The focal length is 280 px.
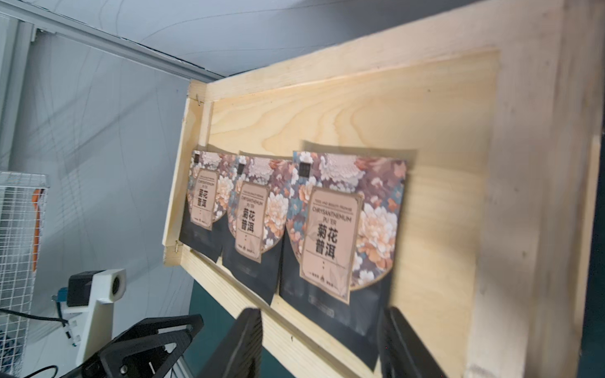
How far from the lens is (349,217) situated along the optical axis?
0.489ft

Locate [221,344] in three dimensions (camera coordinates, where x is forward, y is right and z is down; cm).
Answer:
(8.2, -2.2, 4.0)

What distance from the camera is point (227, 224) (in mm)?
245

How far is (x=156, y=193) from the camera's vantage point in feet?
2.391

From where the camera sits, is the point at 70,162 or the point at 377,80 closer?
the point at 377,80

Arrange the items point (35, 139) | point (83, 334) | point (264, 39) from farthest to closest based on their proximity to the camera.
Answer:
point (35, 139), point (264, 39), point (83, 334)

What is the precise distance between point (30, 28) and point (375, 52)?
0.712 metres

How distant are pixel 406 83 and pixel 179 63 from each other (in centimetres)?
70.0

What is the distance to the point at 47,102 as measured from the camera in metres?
0.576

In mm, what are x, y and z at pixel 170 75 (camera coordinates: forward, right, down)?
(700, -335, -272)

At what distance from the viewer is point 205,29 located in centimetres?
48.5

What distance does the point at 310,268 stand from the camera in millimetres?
167

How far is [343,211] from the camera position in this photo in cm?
15.2

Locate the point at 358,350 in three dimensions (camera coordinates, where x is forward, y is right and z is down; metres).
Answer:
(0.139, 0.028, 0.073)

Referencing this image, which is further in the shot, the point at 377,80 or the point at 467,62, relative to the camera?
the point at 377,80

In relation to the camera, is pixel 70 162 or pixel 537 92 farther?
pixel 70 162

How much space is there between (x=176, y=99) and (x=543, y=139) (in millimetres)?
779

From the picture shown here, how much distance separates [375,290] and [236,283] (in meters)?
0.132

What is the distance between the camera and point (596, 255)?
0.734ft

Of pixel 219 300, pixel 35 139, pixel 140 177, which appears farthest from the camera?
pixel 140 177

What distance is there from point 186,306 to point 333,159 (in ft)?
2.685

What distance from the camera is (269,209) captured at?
20.0 cm

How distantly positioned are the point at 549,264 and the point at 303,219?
0.117 meters
